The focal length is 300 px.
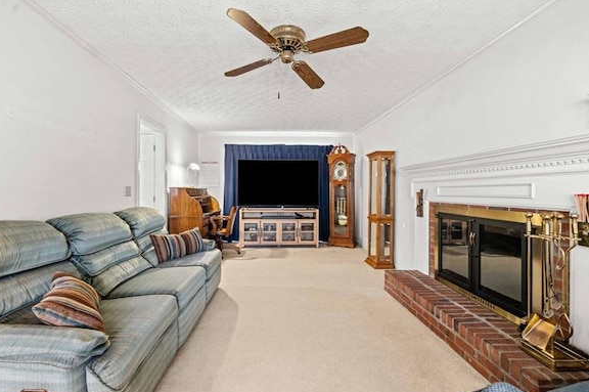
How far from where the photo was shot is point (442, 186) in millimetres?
3224

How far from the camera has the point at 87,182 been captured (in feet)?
8.60

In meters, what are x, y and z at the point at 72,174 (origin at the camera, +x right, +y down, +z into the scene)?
(-1.85, -0.18, 2.42)

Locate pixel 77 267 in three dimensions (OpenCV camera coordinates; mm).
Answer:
(-1540, 506, 2076)

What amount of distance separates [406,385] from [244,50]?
280cm

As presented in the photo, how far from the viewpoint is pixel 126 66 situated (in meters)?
2.95

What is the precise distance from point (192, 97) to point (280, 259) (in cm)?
293

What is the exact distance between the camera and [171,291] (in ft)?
7.31

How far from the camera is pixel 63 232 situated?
207cm

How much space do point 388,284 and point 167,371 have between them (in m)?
2.48

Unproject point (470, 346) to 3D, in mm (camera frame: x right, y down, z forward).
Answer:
(1225, 1045, 2137)

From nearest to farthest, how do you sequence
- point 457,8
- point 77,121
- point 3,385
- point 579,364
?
point 3,385 < point 579,364 < point 457,8 < point 77,121

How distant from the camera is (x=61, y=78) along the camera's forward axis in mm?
2293

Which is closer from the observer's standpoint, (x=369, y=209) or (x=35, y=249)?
(x=35, y=249)

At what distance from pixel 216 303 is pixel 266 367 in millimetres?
1274

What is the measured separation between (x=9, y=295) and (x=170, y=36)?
204cm

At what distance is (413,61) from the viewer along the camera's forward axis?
2.88 metres

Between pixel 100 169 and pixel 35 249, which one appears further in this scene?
pixel 100 169

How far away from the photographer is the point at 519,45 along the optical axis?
223cm

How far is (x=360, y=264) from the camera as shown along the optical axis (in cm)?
487

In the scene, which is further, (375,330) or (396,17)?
(375,330)

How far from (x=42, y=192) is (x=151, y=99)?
2217 mm

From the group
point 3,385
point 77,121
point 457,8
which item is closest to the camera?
point 3,385
